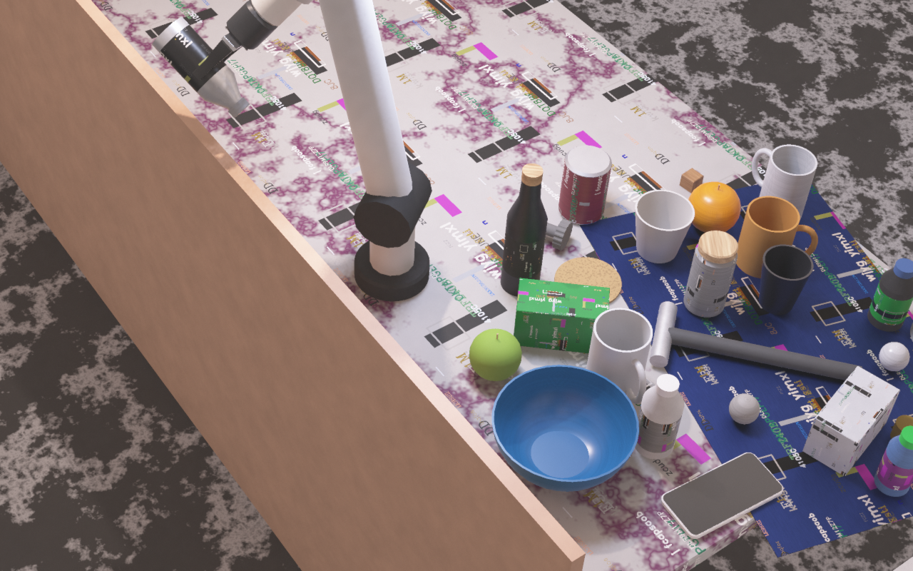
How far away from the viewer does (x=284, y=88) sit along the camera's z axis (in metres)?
2.491

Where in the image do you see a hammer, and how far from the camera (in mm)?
[735, 349], 2089 mm

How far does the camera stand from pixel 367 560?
2203mm

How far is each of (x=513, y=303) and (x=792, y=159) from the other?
0.524 metres

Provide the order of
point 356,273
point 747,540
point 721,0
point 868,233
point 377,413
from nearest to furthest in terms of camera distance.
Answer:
point 377,413, point 356,273, point 747,540, point 868,233, point 721,0

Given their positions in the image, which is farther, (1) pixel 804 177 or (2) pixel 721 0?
(2) pixel 721 0

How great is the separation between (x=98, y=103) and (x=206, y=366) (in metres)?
0.488

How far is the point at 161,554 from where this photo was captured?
100.34 inches

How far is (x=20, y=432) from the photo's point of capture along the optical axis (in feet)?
8.921

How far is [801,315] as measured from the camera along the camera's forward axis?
217.1cm

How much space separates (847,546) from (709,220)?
77.2cm

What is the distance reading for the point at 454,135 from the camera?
2425 millimetres

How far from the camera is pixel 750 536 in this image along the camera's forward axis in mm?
2634

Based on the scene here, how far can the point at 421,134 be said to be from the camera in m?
2.422

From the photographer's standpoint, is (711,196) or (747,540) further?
(747,540)

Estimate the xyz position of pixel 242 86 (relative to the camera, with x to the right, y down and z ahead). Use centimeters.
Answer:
(-37.3, -34.6, 248.8)

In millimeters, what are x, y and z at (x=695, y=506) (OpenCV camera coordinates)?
(320, 295, 1910)

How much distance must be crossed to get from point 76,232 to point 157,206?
610 mm
